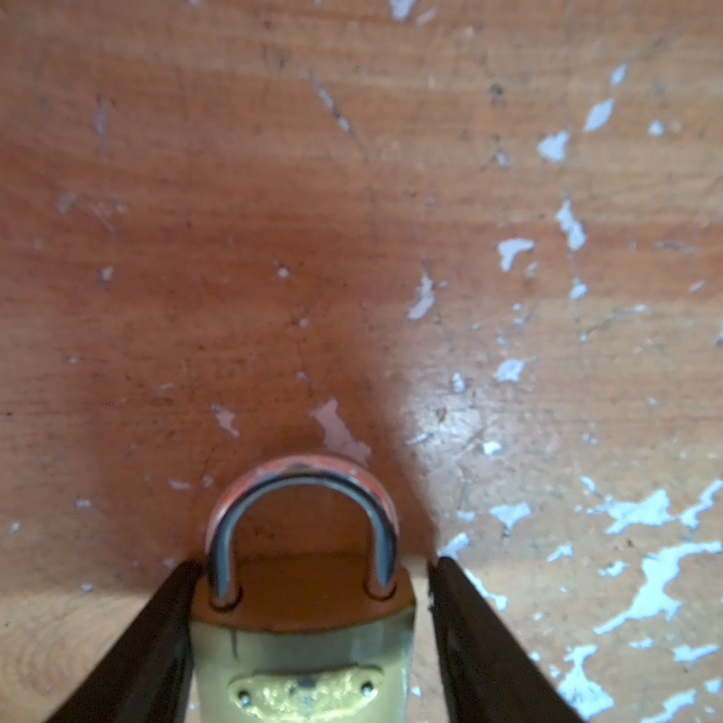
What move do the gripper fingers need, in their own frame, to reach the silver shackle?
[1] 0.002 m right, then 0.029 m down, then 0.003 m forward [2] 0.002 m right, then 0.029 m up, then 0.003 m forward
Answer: [2] 0.002 m right, then 0.029 m up, then 0.003 m forward
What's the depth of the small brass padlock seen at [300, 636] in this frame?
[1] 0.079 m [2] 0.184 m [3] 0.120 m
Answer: [1] 0.079 m
